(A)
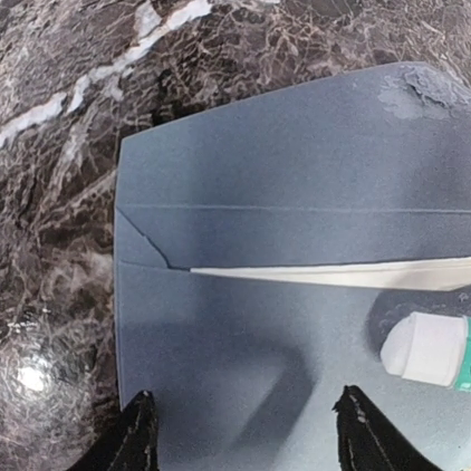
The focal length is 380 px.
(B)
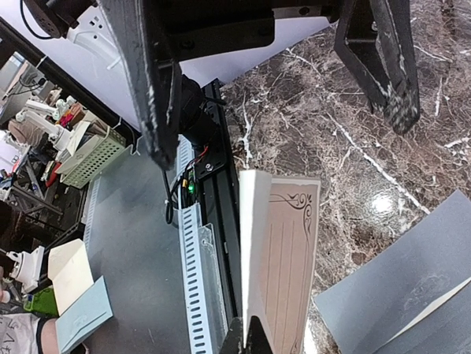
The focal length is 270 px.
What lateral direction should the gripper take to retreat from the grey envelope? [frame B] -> Left.
